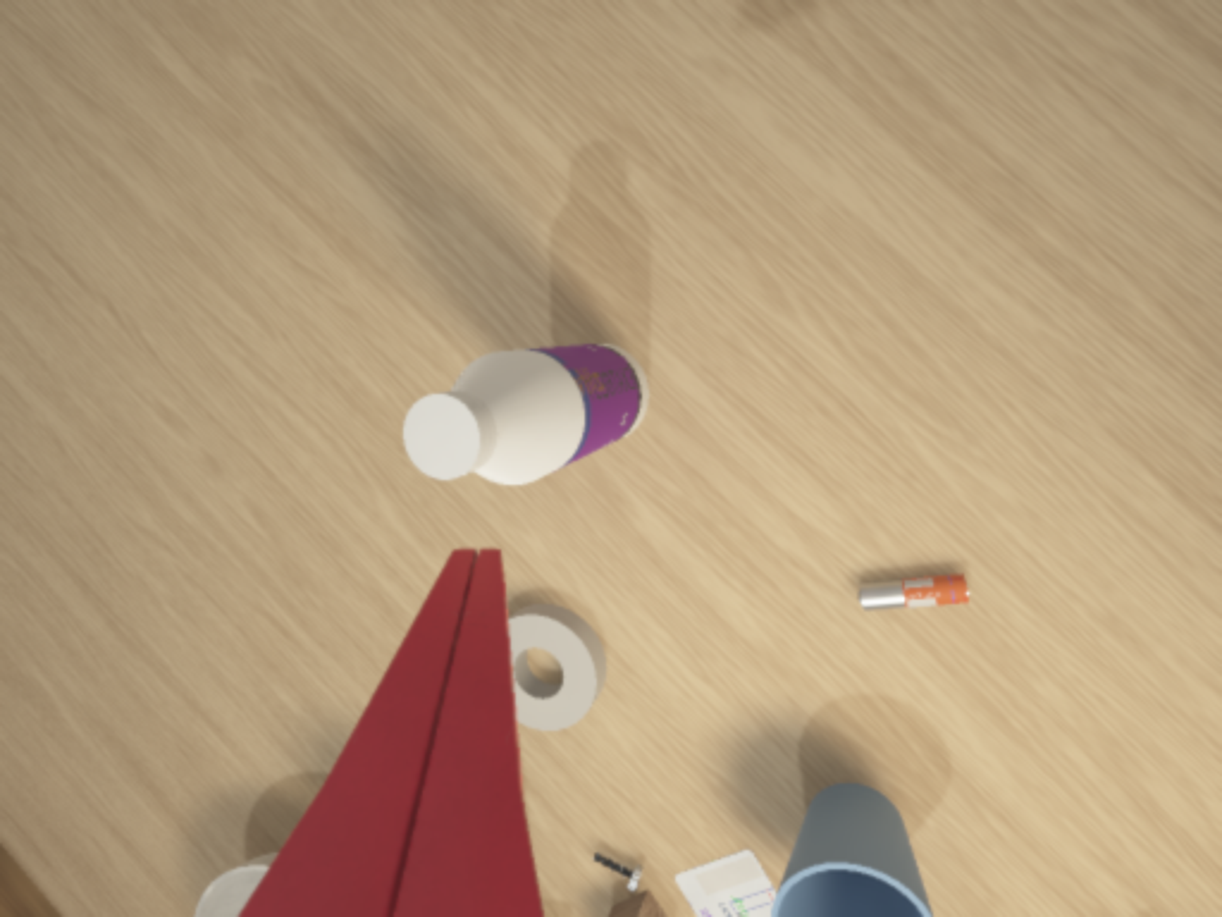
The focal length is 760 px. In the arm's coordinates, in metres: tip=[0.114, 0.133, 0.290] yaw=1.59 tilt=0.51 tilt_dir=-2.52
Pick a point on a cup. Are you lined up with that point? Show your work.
Cup: pixel (860, 844)
Where the gripper would land: (715, 414)
Error right in the picture ≈ 0.082 m
Error up in the picture ≈ -0.193 m
Picture right, in the arm's axes = (cos(yaw), sin(yaw)) = (cos(1.59), sin(1.59)) = (-0.019, 1.000)
Picture up, in the arm's axes = (-sin(yaw), cos(yaw)) = (-1.000, -0.019)
Move = error right · picture right + error up · picture up = 0.082 · (-0.019, 1.000) + (-0.193) · (-1.000, -0.019) = (0.191, 0.086) m
Goal = tip + move = (0.114, 0.133) + (0.191, 0.086) = (0.305, 0.219) m
Length of the move = √(0.191² + 0.086²) = 0.209 m
Lined up (within 0.02 m)? 0.209 ≥ 0.02, so no
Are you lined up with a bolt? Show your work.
Bolt: pixel (621, 870)
Where the gripper would land: (715, 414)
Error right in the picture ≈ -0.051 m
Error up in the picture ≈ -0.279 m
Picture right, in the arm's axes = (cos(yaw), sin(yaw)) = (cos(1.59), sin(1.59)) = (-0.019, 1.000)
Picture up, in the arm's axes = (-sin(yaw), cos(yaw)) = (-1.000, -0.019)
Move = error right · picture right + error up · picture up = -0.051 · (-0.019, 1.000) + (-0.279) · (-1.000, -0.019) = (0.280, -0.046) m
Goal = tip + move = (0.114, 0.133) + (0.280, -0.046) = (0.394, 0.087) m
Length of the move = √(0.280² + (-0.046)²) = 0.284 m
Lined up (within 0.02 m)? 0.284 ≥ 0.02, so no
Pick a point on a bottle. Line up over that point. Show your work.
Bottle: pixel (528, 411)
Where the gripper would land: (715, 414)
Error right in the picture ≈ -0.046 m
Error up in the picture ≈ 0.015 m
Picture right, in the arm's axes = (cos(yaw), sin(yaw)) = (cos(1.59), sin(1.59)) = (-0.019, 1.000)
Picture up, in the arm's axes = (-sin(yaw), cos(yaw)) = (-1.000, -0.019)
Move = error right · picture right + error up · picture up = -0.046 · (-0.019, 1.000) + 0.015 · (-1.000, -0.019) = (-0.014, -0.046) m
Goal = tip + move = (0.114, 0.133) + (-0.014, -0.046) = (0.100, 0.087) m
Length of the move = √((-0.014)² + (-0.046)²) = 0.048 m
Lined up before the move (within 0.02 m)? 0.048 ≥ 0.02, so no
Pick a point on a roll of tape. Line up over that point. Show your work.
Roll of tape: pixel (574, 655)
Where the gripper would land: (715, 414)
Error right in the picture ≈ -0.076 m
Error up in the picture ≈ -0.140 m
Picture right, in the arm's axes = (cos(yaw), sin(yaw)) = (cos(1.59), sin(1.59)) = (-0.019, 1.000)
Picture up, in the arm's axes = (-sin(yaw), cos(yaw)) = (-1.000, -0.019)
Move = error right · picture right + error up · picture up = -0.076 · (-0.019, 1.000) + (-0.140) · (-1.000, -0.019) = (0.141, -0.073) m
Goal = tip + move = (0.114, 0.133) + (0.141, -0.073) = (0.255, 0.060) m
Length of the move = √(0.141² + (-0.073)²) = 0.159 m
Lined up before the move (within 0.02 m)? 0.159 ≥ 0.02, so no
